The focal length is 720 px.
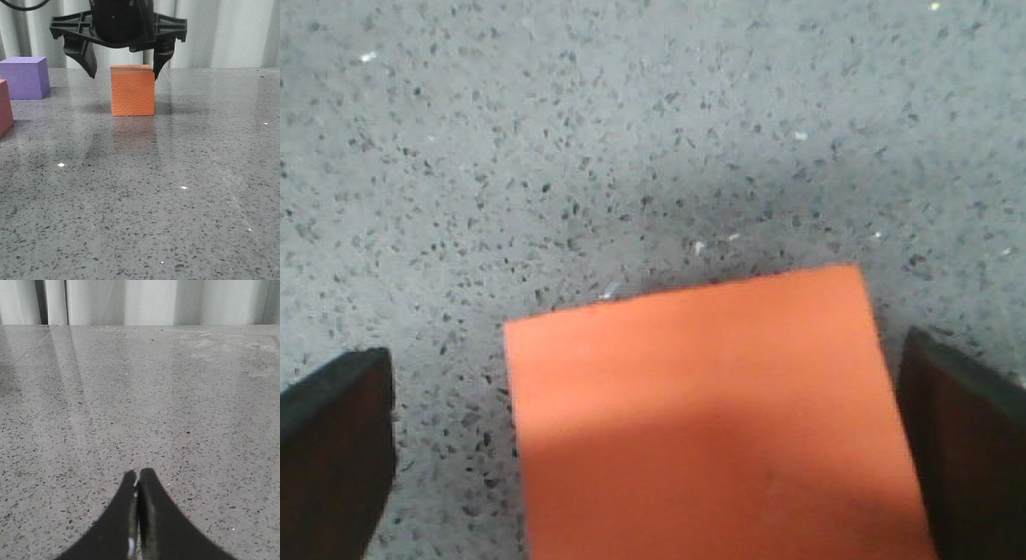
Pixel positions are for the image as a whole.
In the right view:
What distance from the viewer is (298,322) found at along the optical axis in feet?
0.582

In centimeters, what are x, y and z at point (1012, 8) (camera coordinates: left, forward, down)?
(-10.2, 20.4, -7.7)

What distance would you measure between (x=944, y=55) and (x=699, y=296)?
0.415 feet

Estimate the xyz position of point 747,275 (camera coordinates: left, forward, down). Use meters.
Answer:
(-0.024, 0.182, -0.001)

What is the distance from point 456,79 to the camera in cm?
19.6

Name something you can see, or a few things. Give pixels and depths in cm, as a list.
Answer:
- orange cube (715, 444): 11.2 cm

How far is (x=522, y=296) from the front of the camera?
180 millimetres

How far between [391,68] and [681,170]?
0.085 m

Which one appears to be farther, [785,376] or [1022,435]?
[785,376]

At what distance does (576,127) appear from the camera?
0.192 metres

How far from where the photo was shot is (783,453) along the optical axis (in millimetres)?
112

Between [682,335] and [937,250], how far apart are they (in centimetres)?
9.7

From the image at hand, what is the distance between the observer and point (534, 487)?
0.110 m

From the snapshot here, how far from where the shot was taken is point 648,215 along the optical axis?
0.610 feet

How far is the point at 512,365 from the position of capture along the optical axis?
115mm

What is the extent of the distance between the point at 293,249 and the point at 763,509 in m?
0.136

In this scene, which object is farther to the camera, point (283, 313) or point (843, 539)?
point (283, 313)

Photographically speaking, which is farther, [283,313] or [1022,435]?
[283,313]
